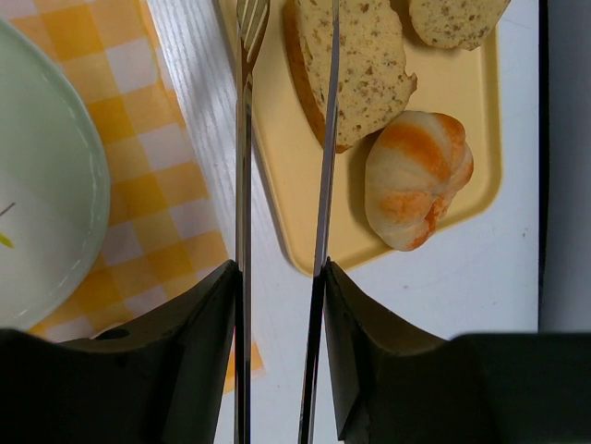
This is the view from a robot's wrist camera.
What's the spatial distance between the spot at pixel x=336, y=370 and the spot at pixel x=211, y=296, in centimetres?

Looks like 4.1 cm.

checking depth order, the spot at pixel x=211, y=18 or the spot at pixel x=338, y=189 nearer the camera?

Going with the spot at pixel x=211, y=18.

Camera-to-spot at pixel x=211, y=296 range, in centimetres?

10.2 cm.

Report the depth value at the spot at pixel x=231, y=376. (in centimetres)

29.9 cm.

What's the distance to the spot at pixel x=336, y=370 from the camera position, in centimetres?

Roughly 10.1 cm from the viewpoint.

Is the spot at pixel x=351, y=338 less than 12 cm from the camera?

Yes

